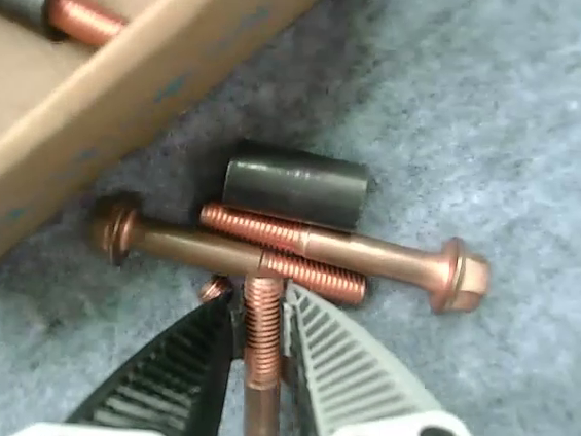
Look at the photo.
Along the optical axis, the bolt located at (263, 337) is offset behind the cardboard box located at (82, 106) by 4 centimeters.
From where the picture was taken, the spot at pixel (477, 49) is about 12 centimeters away.
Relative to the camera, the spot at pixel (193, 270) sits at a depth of 13 centimeters.
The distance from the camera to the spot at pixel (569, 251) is 12 centimeters.
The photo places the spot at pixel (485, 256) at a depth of 13 centimeters.
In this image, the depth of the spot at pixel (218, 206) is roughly 12 centimeters.
